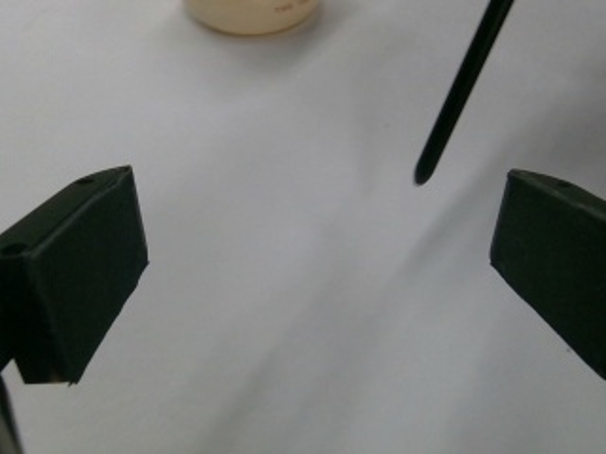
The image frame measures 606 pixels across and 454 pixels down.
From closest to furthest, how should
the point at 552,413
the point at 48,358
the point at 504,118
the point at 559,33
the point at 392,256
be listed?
the point at 48,358
the point at 552,413
the point at 392,256
the point at 504,118
the point at 559,33

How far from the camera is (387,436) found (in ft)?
0.499

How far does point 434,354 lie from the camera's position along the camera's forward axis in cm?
16.9

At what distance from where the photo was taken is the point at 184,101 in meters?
0.244

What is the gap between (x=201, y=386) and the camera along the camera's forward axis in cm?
16.0

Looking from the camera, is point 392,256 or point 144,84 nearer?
point 392,256

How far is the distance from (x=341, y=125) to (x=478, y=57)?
0.096 meters

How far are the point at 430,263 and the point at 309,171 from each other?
7.7 cm

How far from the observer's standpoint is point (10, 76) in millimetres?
255

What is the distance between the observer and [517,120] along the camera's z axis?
0.240m

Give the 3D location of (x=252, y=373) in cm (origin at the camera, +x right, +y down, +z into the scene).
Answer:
(-2.0, 5.9, 16.4)

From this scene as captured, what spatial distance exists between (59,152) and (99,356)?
0.121 m

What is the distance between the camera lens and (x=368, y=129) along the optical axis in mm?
234

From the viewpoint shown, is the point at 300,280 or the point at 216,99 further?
the point at 216,99

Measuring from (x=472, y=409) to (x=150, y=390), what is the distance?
0.409 ft

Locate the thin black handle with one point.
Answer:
[459,89]

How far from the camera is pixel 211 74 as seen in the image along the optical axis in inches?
10.12

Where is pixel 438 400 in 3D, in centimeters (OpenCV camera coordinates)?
(5.2, 6.7, 15.9)
